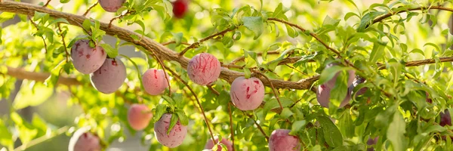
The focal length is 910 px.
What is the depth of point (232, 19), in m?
1.17
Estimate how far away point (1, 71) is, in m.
1.57
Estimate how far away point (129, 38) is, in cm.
120.4
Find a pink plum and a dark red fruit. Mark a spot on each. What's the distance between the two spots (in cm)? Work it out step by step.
Pink plum: at (109, 76), depth ≈ 123.1 cm
Dark red fruit: at (87, 57), depth ≈ 116.5 cm
Difference in the image plane ≈ 3.2 cm
Depth difference = 123.1 − 116.5 = 6.6 cm
Straight-line distance = √(difference in the image plane² + depth difference²) = √(3.2² + 6.6²) = 7.3 cm
